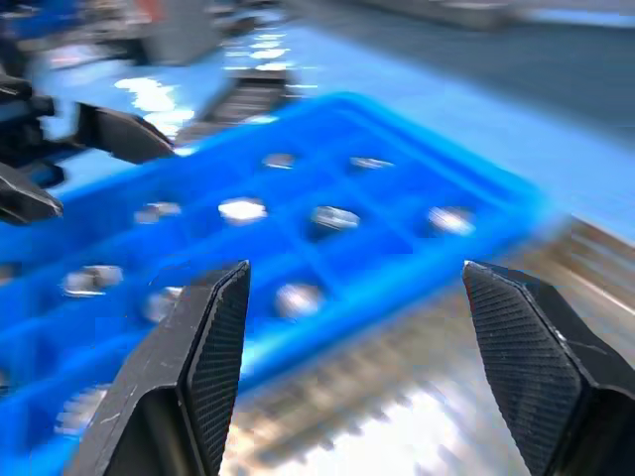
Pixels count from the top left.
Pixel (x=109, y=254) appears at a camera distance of 27.4 centimetres.
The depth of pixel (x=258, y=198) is 28.8 centimetres.
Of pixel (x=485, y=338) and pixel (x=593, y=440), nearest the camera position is pixel (x=593, y=440).
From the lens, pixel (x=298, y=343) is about 17.0 centimetres away.
